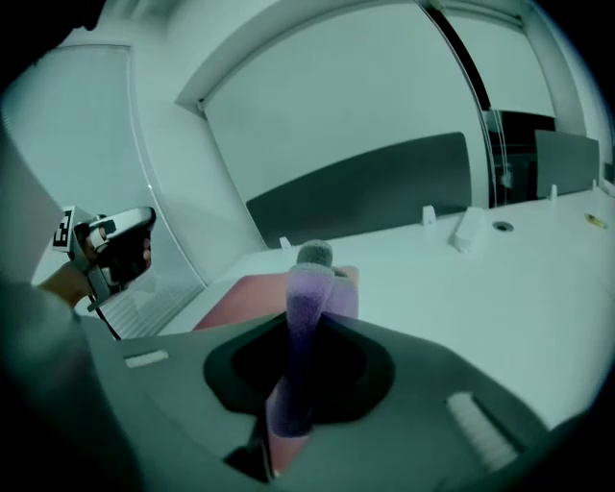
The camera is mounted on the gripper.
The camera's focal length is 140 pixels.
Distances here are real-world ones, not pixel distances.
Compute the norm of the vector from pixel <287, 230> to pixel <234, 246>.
Approximately 38.3 cm.
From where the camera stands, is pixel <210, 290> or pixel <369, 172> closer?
It looks like pixel <369, 172> is nearer.
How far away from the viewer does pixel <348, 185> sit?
42.5 cm.
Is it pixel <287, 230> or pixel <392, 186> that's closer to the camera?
That would be pixel <392, 186>.
